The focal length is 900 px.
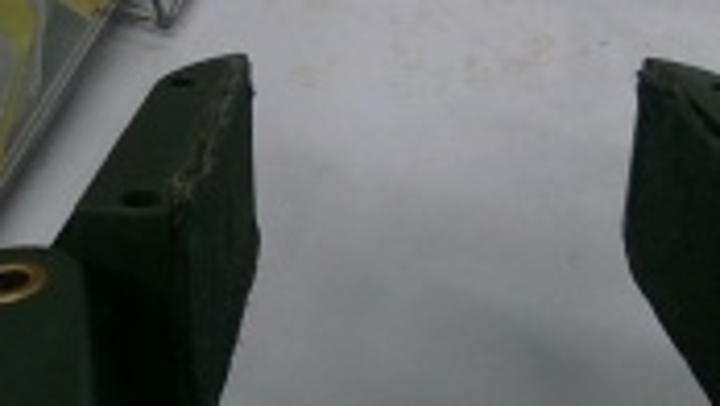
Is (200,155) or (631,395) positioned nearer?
(200,155)

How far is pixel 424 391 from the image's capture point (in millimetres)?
122

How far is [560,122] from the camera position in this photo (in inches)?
5.58

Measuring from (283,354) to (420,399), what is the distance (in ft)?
0.06

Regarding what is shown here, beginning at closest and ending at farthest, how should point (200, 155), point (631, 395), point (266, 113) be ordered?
point (200, 155), point (631, 395), point (266, 113)

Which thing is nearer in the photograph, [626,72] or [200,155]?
[200,155]

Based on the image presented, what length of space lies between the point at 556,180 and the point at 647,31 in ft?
0.11

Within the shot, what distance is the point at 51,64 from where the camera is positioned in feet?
0.46

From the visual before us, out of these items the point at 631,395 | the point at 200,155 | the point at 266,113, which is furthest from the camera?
the point at 266,113

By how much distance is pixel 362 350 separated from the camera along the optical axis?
126 millimetres

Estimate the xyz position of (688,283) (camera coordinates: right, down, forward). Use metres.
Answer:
(0.031, 0.007, 0.085)

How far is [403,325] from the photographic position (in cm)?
12.7

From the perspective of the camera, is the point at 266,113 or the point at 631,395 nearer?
the point at 631,395

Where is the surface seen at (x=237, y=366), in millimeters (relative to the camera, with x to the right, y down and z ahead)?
(-16, 22, 125)

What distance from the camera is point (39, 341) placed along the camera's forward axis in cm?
6.3

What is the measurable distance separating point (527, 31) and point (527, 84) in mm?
11

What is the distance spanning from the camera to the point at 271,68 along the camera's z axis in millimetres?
150

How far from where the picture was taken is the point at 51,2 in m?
0.13

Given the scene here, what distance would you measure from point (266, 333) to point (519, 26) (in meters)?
0.07

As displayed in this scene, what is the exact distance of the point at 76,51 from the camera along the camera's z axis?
0.14 m

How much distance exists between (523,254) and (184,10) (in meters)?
0.07

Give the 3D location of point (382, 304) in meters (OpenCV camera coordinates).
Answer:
(0.003, 0.014, 0.129)

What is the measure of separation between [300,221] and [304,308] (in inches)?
0.54
